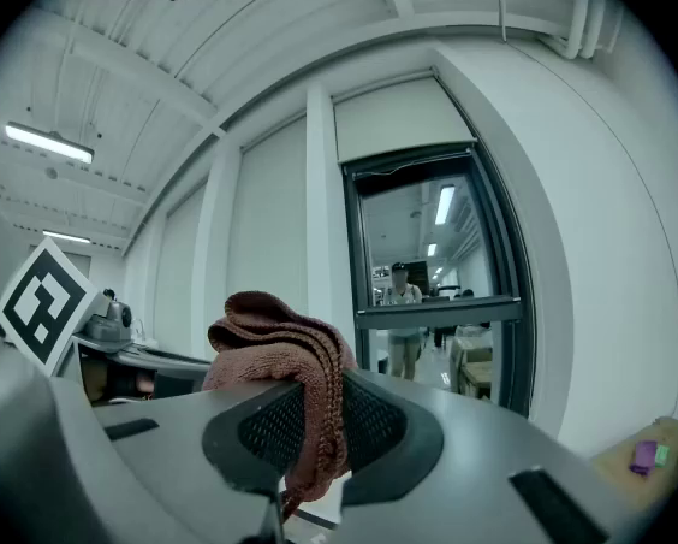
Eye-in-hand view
Input: In terms of distance to the camera, which is greater: the cloth at 275,331 or the point at 174,214?
Output: The point at 174,214
Input: Which of these two is further from the camera: the point at 317,214, the point at 283,411?
Output: The point at 317,214
Input: How far is the cloth at 275,331 away from the point at 283,411?
Output: 0.05 metres
Input: For this image, is the camera closer to the point at 265,124 or not, when compared with the point at 360,159?
Output: No
